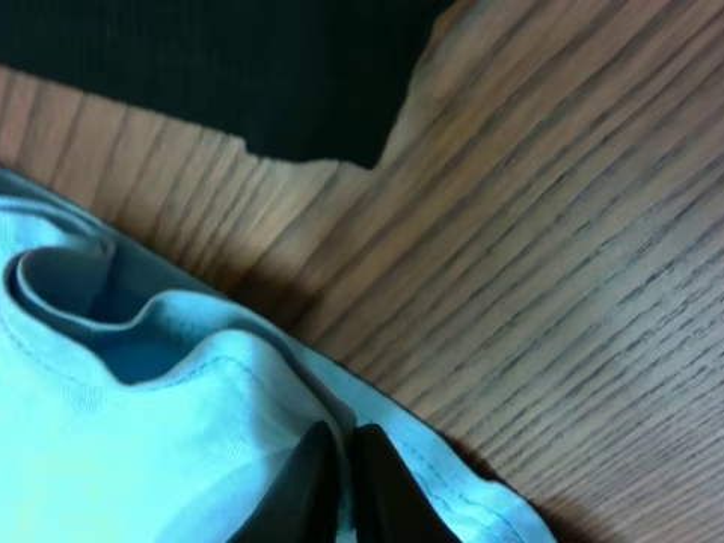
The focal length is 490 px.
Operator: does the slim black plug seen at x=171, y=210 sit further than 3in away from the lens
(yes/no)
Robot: The camera can't see the slim black plug from here.
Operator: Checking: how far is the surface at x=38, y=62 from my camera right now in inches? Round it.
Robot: Around 5in.
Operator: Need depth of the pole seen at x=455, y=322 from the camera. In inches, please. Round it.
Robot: The camera can't see the pole from here.
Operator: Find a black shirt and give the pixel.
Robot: x=139, y=68
